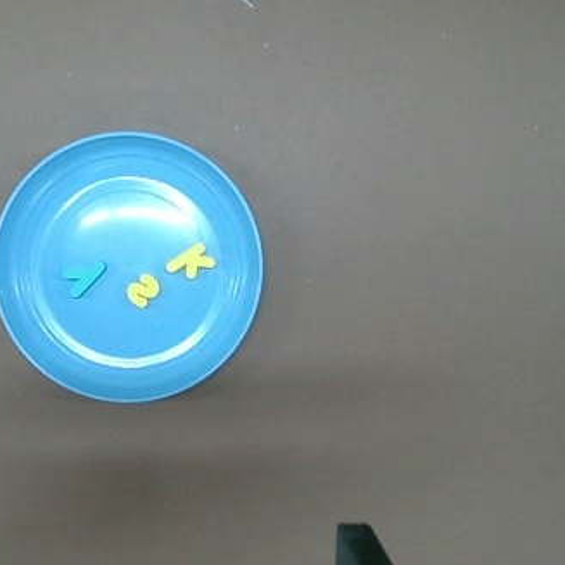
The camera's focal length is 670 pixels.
[request] Is the blue plate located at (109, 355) within 0.03 m of the gripper's line of approach?
(A) No
(B) Yes
[reply] (A)
